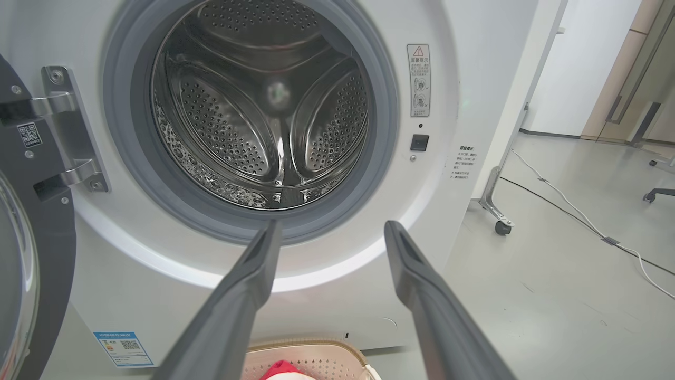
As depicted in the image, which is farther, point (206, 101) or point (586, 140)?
point (586, 140)

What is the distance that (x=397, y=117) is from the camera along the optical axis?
0.301 m

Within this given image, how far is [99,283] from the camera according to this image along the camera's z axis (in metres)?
0.348

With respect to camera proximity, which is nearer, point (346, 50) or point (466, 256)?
point (346, 50)

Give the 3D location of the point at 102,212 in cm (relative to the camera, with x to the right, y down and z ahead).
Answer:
(-29.5, 1.6, 31.3)

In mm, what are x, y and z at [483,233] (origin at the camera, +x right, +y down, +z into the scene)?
(586, 133, 1035)

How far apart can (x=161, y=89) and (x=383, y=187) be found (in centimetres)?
30.3

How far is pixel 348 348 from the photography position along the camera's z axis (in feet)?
1.436

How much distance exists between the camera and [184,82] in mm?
321

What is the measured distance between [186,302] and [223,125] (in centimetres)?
26.6

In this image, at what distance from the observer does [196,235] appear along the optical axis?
353 mm

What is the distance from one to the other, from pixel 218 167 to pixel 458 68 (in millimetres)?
324

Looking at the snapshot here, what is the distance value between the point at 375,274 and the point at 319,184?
186mm

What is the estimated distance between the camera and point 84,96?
0.253m

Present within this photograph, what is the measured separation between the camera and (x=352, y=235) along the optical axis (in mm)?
382

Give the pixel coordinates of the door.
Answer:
(32, 227)

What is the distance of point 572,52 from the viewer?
2300 mm

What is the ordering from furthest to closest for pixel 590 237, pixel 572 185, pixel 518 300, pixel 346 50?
pixel 572 185
pixel 590 237
pixel 518 300
pixel 346 50
